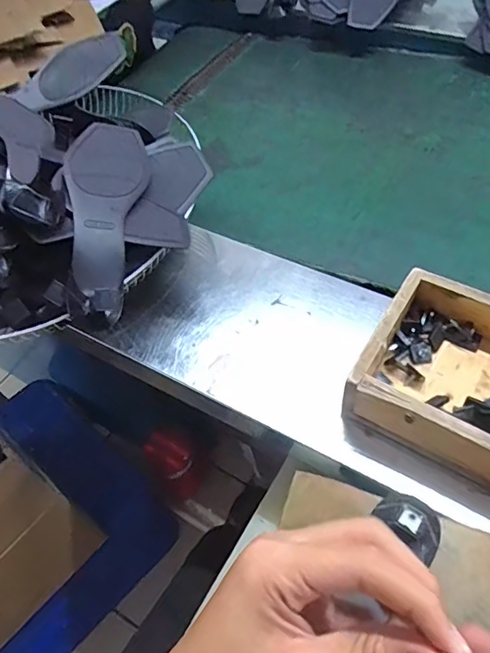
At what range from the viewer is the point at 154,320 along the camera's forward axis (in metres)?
0.549

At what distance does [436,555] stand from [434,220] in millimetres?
426

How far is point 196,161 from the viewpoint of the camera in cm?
55.4

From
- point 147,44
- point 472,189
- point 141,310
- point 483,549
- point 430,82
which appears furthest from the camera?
point 147,44

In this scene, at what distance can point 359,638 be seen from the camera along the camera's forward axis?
0.200 metres

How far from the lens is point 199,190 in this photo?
1.796 ft

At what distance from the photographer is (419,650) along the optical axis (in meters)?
0.190

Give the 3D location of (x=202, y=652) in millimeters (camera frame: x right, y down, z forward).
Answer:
(-18, 136, 207)

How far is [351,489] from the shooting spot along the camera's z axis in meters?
0.390

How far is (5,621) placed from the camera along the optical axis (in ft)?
2.522

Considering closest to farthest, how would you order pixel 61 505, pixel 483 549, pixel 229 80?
pixel 483 549 → pixel 61 505 → pixel 229 80

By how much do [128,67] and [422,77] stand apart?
1.814 feet

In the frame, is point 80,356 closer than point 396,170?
No

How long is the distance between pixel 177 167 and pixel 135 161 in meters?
0.047

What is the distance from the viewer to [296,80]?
885mm

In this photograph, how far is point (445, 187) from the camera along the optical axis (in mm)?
676

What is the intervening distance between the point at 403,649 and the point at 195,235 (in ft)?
1.611

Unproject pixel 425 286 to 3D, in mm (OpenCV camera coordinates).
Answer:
(173, -38, 480)

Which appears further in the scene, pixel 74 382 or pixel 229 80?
pixel 74 382

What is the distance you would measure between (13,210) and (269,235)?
0.319 metres

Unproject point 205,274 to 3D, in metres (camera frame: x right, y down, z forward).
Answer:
(-0.046, -0.060, 0.575)

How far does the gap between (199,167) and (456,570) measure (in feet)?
1.465
